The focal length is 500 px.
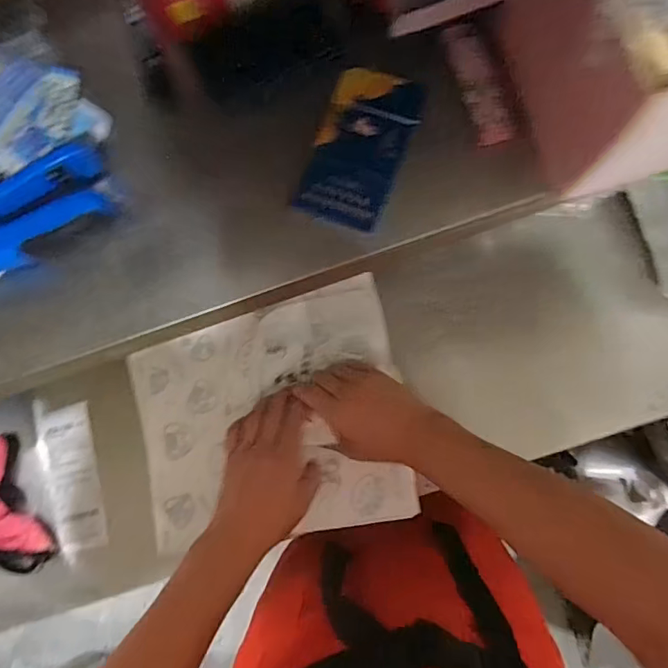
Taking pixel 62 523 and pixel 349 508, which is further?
pixel 62 523

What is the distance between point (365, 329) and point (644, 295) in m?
0.34

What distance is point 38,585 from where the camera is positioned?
581 mm

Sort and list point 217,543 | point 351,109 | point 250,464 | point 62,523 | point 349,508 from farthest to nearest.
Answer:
1. point 62,523
2. point 349,508
3. point 250,464
4. point 217,543
5. point 351,109

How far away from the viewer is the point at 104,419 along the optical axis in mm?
699

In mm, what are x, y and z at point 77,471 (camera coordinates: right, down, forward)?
(-312, 166, 601)

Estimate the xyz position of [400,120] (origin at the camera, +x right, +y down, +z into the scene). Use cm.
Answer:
(4.1, -13.1, 31.0)

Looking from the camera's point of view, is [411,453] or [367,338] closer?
[411,453]

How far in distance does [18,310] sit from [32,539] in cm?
39.4

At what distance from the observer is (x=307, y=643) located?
423 mm

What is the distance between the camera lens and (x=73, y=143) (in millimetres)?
332

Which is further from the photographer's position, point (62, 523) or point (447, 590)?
point (62, 523)

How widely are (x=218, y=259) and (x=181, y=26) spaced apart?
0.485 feet

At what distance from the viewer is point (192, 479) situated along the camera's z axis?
55.0 cm

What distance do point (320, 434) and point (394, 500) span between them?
11.3 centimetres

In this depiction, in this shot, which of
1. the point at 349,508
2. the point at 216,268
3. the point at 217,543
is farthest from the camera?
the point at 349,508

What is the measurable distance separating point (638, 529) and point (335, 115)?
31.6 centimetres

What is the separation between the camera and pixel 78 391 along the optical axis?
66.2cm

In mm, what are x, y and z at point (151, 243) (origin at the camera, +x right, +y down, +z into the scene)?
(-121, -60, 330)

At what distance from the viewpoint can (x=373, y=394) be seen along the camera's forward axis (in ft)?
1.61

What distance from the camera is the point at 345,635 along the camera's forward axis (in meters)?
0.39

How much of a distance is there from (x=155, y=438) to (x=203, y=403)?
0.216 ft

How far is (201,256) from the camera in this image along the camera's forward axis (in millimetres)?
343
